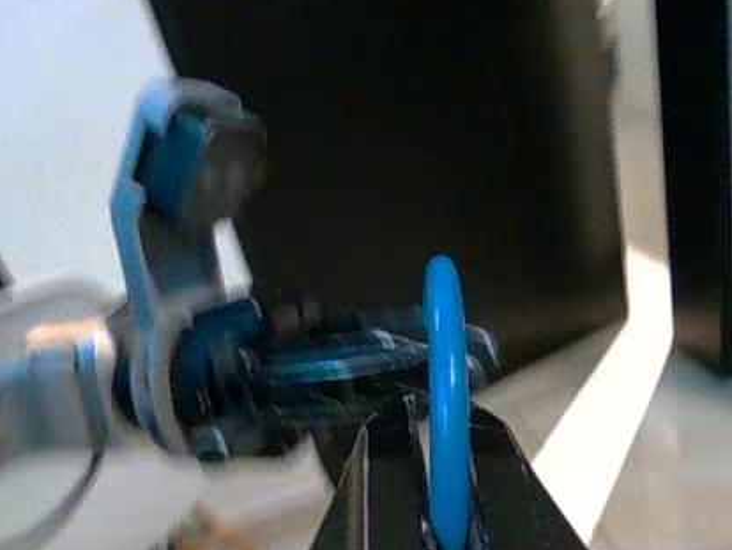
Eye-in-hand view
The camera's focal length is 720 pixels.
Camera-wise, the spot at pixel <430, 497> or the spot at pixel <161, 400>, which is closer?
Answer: the spot at pixel <430, 497>
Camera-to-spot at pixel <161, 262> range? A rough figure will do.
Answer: 25 centimeters
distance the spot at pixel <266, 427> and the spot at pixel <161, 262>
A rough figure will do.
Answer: 7 centimeters
